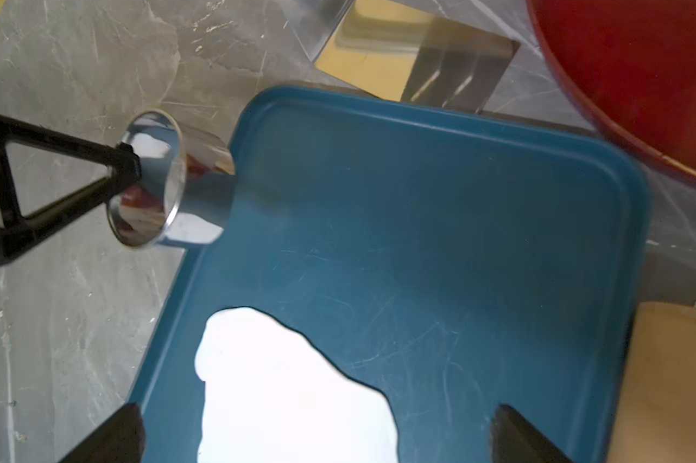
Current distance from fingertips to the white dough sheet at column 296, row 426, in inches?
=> 6.1 in.
